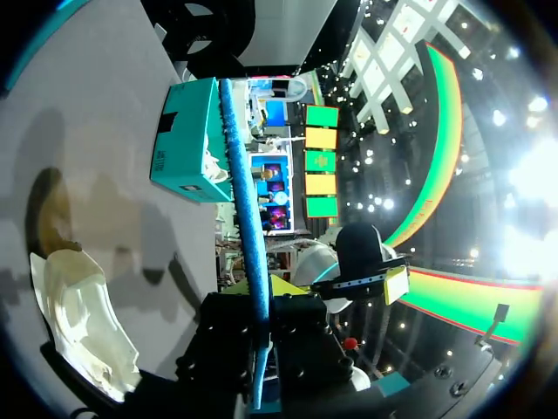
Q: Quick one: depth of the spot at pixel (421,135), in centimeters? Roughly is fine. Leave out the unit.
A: 331
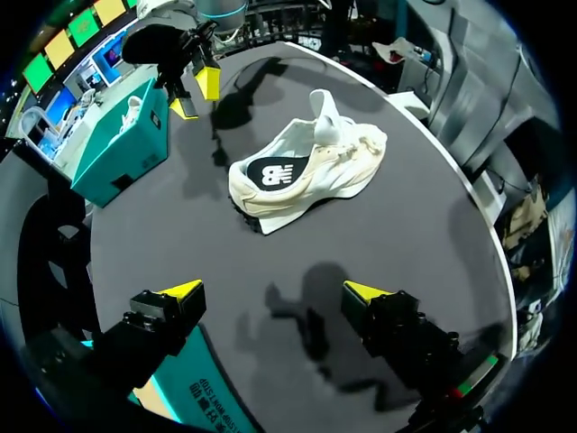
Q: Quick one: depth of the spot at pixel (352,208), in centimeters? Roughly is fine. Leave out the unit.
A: 30
